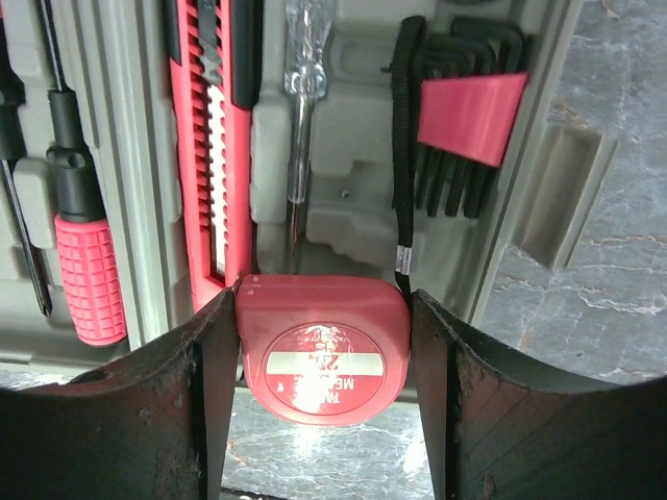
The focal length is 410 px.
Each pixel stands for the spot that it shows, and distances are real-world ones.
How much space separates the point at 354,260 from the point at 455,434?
0.080 metres

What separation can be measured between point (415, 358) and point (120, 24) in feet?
0.450

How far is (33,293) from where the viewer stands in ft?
0.595

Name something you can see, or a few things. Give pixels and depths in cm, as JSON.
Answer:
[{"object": "red tape measure", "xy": [323, 359], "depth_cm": 13.9}, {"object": "red-handled screwdriver", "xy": [88, 276], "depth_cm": 15.5}, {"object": "red utility knife", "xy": [214, 156], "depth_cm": 13.9}]

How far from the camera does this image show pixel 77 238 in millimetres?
148

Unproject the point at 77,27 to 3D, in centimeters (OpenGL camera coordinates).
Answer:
(-7.3, 6.4, -11.6)

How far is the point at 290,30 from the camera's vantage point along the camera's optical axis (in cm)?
12.3

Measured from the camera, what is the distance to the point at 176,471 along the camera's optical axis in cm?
8.2

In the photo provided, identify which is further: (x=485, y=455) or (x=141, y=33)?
(x=141, y=33)

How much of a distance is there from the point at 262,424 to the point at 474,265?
138 millimetres

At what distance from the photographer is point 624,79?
137 millimetres

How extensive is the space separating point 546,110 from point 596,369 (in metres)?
0.129

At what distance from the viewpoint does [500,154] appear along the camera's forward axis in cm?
14.1

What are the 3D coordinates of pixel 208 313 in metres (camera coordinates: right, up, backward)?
(-0.036, -0.018, -0.119)

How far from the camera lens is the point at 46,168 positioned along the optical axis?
14.6 cm

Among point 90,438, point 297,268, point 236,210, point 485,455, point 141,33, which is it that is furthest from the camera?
point 297,268

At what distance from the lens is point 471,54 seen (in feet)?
0.422

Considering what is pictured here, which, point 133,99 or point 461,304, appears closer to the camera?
point 133,99
